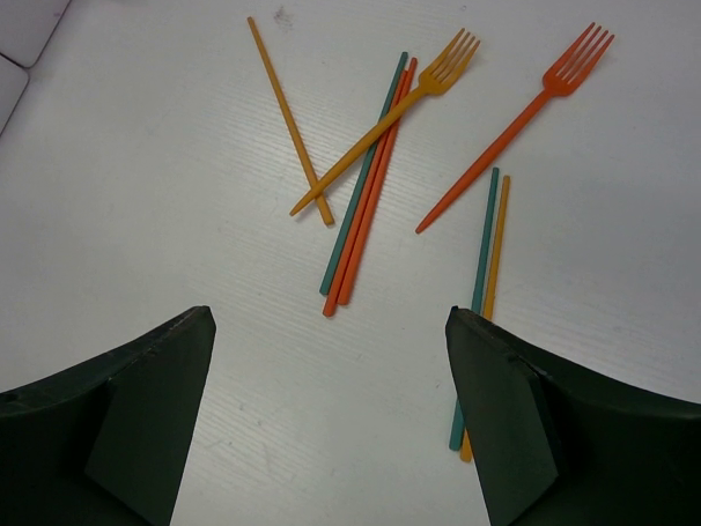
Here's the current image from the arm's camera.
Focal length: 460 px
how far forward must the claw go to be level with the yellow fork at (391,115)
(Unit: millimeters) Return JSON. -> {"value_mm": 201}
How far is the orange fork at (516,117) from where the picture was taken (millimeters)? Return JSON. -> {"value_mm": 309}
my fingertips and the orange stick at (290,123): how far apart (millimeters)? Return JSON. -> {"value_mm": 231}
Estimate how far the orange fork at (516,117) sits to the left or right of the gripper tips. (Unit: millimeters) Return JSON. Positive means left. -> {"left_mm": -128}
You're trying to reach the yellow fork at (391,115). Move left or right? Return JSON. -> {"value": "right"}
